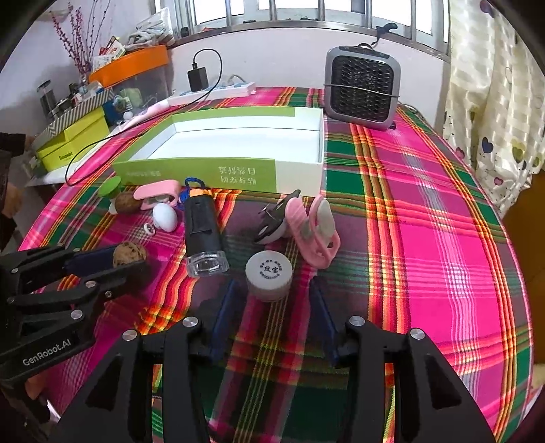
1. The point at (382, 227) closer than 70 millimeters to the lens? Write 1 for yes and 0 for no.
0
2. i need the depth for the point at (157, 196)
Roughly 181 millimeters.
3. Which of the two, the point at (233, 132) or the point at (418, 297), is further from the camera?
The point at (233, 132).
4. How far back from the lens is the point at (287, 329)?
Roughly 110 millimeters.
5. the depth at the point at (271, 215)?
Roughly 141 millimeters.
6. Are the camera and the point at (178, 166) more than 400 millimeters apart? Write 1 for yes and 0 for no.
0
